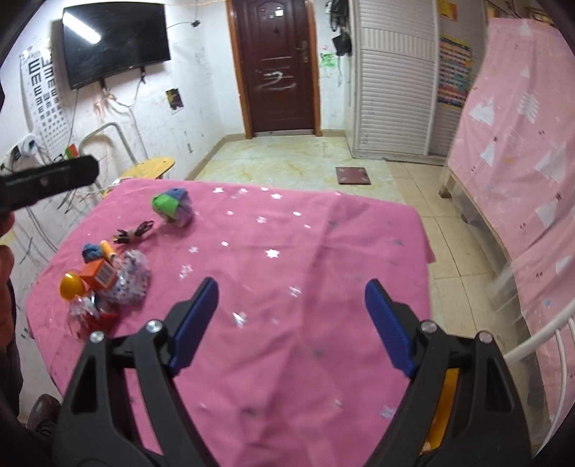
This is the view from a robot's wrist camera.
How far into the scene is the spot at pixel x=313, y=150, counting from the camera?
2.133 meters
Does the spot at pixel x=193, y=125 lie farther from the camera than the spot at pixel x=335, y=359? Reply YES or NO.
YES
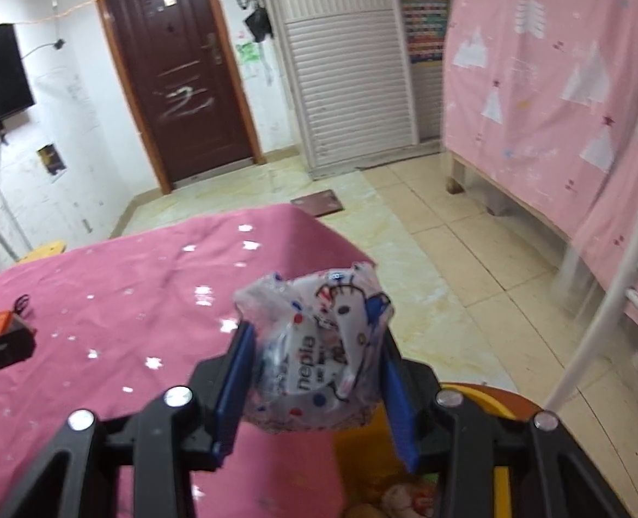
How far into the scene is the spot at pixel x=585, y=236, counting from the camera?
0.807 meters
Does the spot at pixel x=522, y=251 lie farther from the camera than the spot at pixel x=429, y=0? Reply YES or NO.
NO
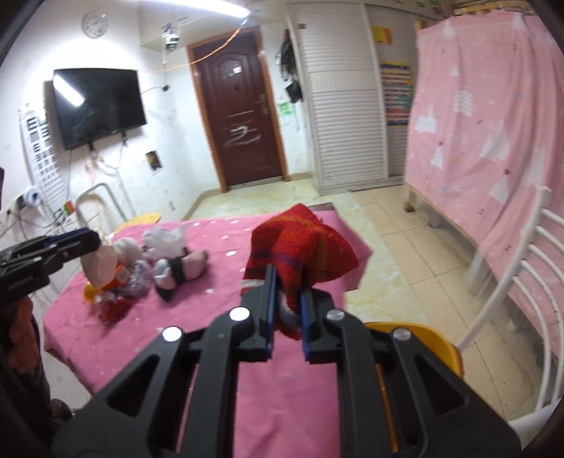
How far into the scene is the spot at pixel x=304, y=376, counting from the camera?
0.155 meters
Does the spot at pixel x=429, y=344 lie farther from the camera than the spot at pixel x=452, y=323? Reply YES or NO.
NO
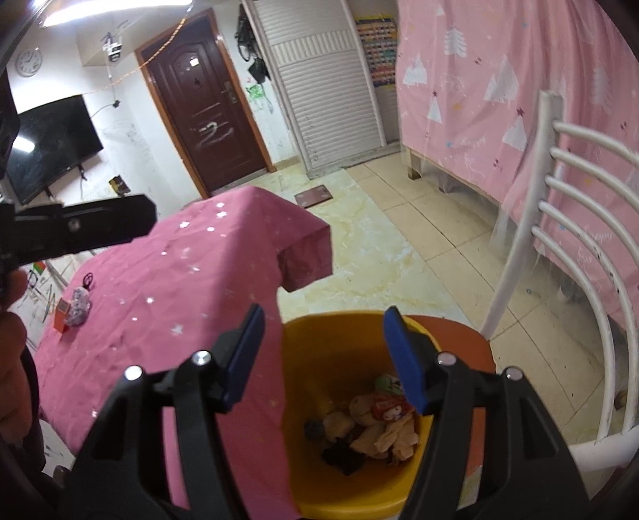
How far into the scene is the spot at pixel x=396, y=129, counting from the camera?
2.015 meters
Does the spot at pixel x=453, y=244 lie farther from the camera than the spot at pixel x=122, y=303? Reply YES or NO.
YES
